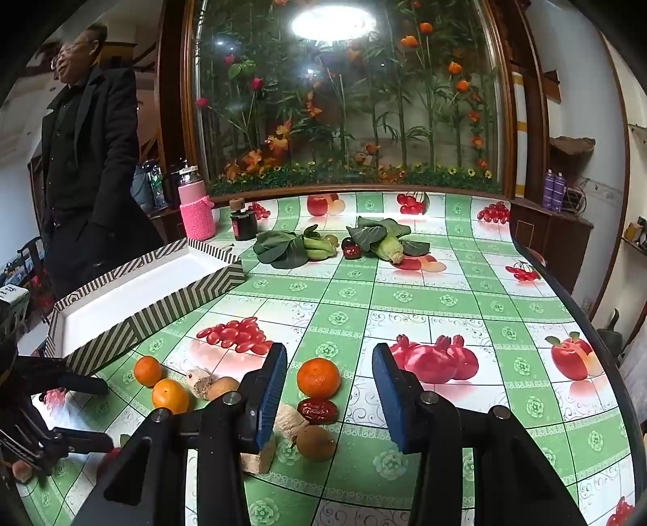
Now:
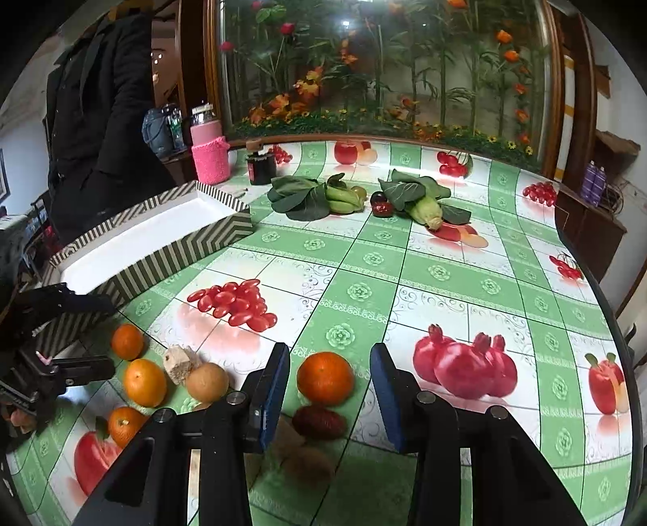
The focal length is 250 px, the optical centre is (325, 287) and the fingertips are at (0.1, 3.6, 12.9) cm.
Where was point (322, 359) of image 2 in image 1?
[315, 363]
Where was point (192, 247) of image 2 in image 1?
[195, 294]
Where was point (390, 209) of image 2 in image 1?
[358, 251]
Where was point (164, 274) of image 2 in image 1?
[172, 317]
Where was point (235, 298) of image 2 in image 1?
[238, 332]
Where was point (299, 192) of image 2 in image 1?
[280, 245]
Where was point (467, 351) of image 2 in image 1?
[431, 350]
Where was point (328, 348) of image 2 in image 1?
[318, 357]
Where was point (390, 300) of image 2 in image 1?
[364, 321]
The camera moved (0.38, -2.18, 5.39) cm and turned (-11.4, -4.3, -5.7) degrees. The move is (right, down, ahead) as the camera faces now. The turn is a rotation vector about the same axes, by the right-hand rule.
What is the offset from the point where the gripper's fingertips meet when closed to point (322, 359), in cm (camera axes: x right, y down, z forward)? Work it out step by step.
Match in image 1: (315, 363)
Lens distortion: small
Without the rotation = (315, 363) rotated by (11.4, 4.3, 5.7) degrees = (329, 311)
Shift in y = 311 - 359 = -48 px
Pixels from centre = 311 - 287 = 24 px
Depth = (focal length * move down - pixels from centre * move ahead) / shift = (250 * (-2.18) - 24 * 5.39) / (-48) = (-545 - 129.36) / (-48) = -674.36 / (-48) = 14.0 cm
Right of the camera ~ -0.2 cm
Down from the camera ~ 4.2 cm
Offset = (right, down, depth) - fingertips = (-0.2, 4.2, 14.0) - (0.1, 3.6, 12.9) = (-0.3, 0.6, 1.1) cm
Between the fingers? maybe
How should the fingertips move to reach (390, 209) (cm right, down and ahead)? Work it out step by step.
Match in image 1: (358, 251)
Lens distortion: small
Without the rotation = (358, 251) rotated by (11.4, 4.3, 5.7) degrees = (386, 202)
Shift in y = 202 - 209 = -7 px, too small to triangulate
Depth by eye ~ 31.8 cm
Right of the camera ~ 8.7 cm
Down from the camera ~ -10.5 cm
Offset = (right, down, depth) - fingertips = (8.7, -10.5, 31.8) - (0.1, 3.6, 12.9) = (8.6, -14.1, 18.9) cm
Between the fingers? no
